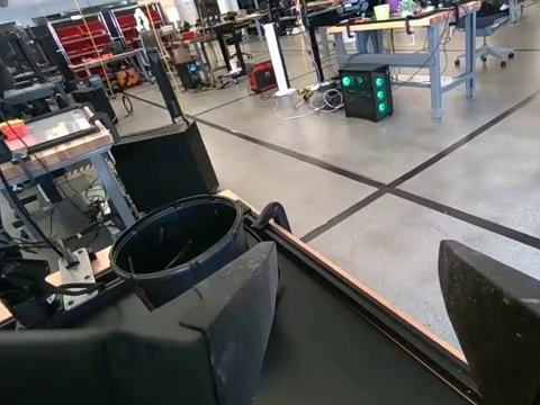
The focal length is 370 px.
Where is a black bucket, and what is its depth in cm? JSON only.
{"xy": [177, 248], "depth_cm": 57.2}
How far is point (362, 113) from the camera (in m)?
3.64
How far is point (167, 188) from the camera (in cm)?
258.9
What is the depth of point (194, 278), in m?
0.43
